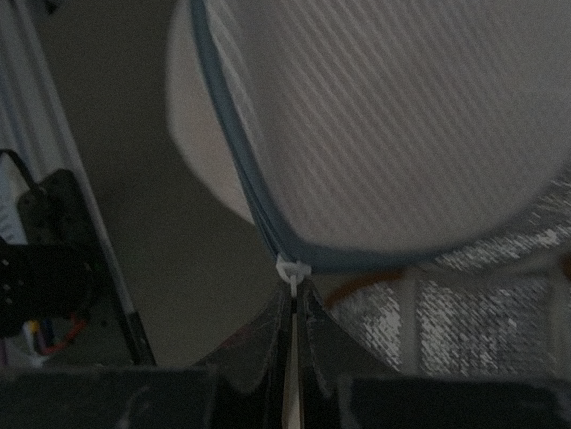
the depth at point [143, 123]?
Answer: Approx. 15 in
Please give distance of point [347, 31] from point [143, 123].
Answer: Approx. 11 in
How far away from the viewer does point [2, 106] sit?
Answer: Approx. 17 in
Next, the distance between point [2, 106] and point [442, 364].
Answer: Approx. 18 in
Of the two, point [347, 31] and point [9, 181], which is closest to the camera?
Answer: Point [347, 31]
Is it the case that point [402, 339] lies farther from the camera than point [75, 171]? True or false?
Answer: False
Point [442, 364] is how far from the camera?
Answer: Approx. 9 in
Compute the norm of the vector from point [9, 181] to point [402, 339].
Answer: Approx. 16 in
